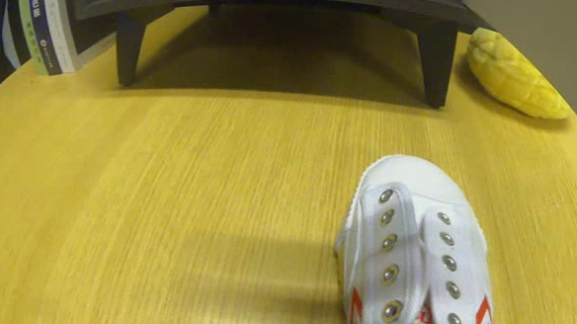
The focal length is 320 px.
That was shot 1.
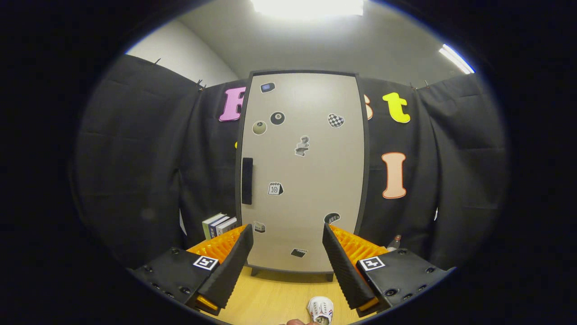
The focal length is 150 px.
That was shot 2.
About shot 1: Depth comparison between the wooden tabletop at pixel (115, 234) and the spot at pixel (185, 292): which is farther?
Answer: wooden tabletop at pixel (115, 234)
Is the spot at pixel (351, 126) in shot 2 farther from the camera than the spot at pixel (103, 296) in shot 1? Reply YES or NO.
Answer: YES
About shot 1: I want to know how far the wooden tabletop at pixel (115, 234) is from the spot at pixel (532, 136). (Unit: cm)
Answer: 36.6
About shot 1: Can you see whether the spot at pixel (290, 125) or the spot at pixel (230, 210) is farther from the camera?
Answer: spot at pixel (290, 125)
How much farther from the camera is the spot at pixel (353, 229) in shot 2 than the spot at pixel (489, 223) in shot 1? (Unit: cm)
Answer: 20.3
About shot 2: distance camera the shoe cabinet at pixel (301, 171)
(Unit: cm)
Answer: 40.2
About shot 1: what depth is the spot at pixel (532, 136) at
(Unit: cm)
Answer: 24.8
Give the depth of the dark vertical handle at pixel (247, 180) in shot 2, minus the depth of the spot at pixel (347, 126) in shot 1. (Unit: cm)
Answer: 14.9
